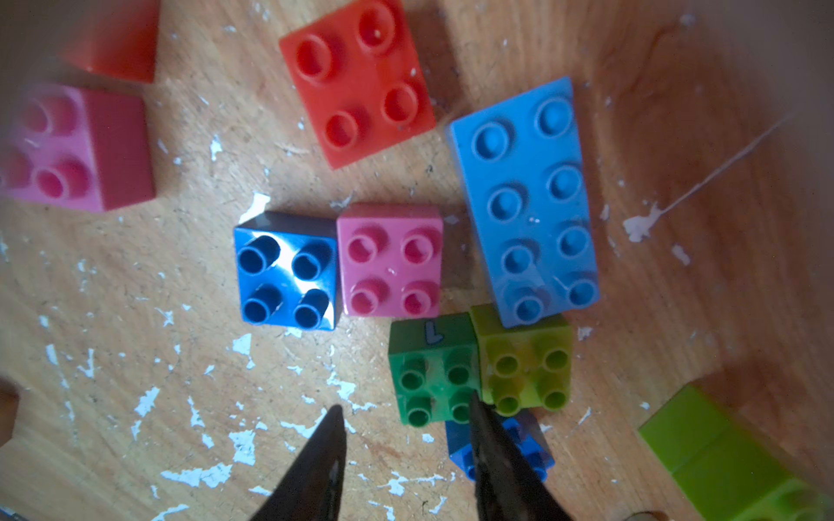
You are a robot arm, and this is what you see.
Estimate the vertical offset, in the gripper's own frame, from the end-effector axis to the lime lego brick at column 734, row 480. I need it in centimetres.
2.4cm down
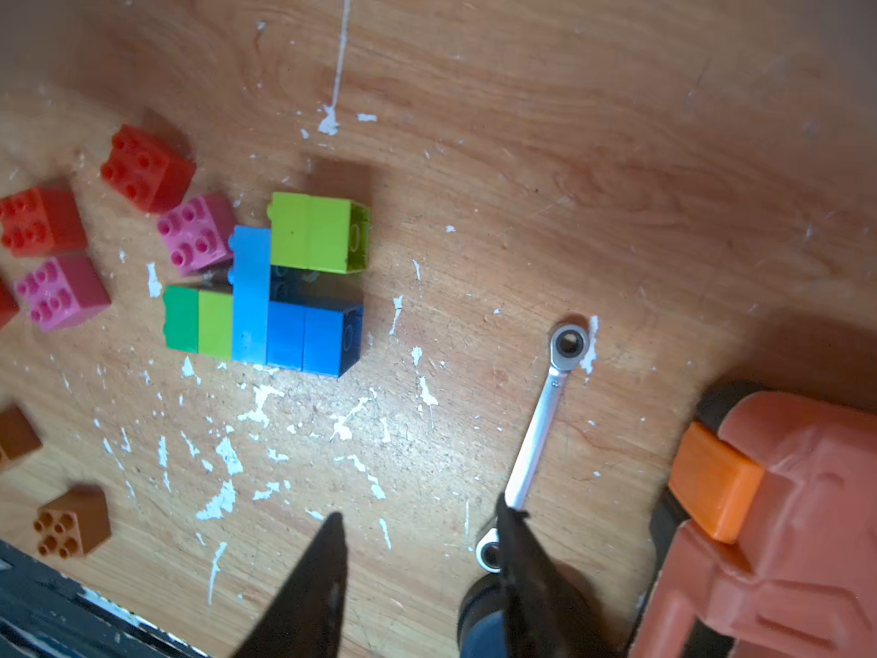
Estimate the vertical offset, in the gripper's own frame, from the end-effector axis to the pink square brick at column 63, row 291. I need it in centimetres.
0.8cm up
